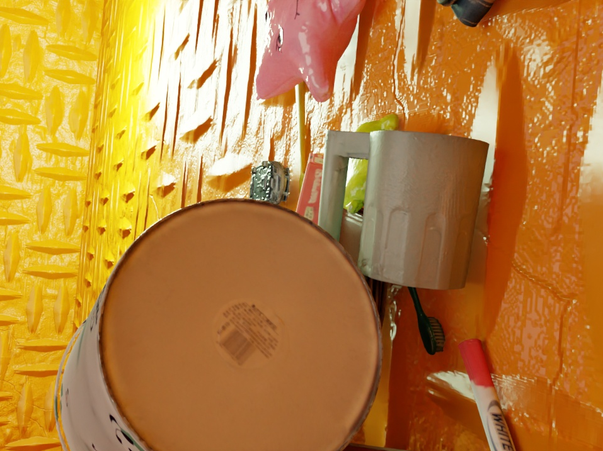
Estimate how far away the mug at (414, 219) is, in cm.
42.6
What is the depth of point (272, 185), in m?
0.698
